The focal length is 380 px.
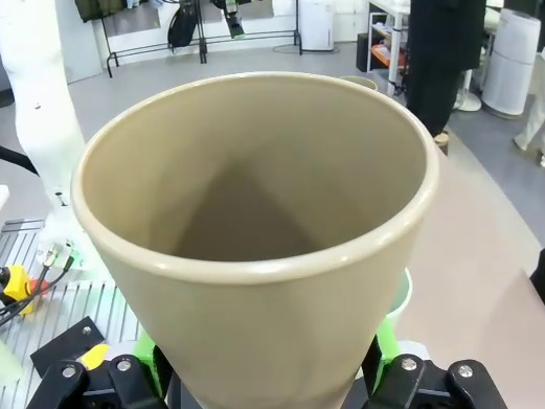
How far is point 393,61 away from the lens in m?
2.564

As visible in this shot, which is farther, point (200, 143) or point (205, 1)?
point (205, 1)

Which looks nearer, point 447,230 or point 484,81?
point 447,230

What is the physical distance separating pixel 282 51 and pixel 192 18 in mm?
958

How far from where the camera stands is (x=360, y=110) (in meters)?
0.101

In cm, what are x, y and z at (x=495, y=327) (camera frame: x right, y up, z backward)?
(31.2, -17.2, -44.5)

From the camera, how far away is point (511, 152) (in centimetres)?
224.0

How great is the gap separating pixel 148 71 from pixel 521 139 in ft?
10.740

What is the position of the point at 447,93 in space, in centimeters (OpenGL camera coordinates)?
(106.3, 67.0, -206.2)

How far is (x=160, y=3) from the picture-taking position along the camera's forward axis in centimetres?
326.5

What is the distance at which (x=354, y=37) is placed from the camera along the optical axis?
3694mm

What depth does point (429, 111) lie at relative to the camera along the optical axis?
85.66 inches

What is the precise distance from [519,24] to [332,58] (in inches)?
69.99

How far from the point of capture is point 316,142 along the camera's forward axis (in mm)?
115

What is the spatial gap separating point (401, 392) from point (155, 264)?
0.227 feet

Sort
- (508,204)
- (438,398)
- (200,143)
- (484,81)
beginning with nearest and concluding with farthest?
(438,398) < (200,143) < (508,204) < (484,81)

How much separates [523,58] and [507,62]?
0.448ft

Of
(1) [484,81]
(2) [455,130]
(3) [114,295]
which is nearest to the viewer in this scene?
(3) [114,295]

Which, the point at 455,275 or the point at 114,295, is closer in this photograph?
the point at 455,275

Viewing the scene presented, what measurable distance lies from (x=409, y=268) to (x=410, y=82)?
1992 mm

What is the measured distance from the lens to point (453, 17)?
64.07 inches

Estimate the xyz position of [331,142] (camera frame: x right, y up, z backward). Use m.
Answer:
(0.018, 0.019, -0.112)

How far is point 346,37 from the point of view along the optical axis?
3.683 metres
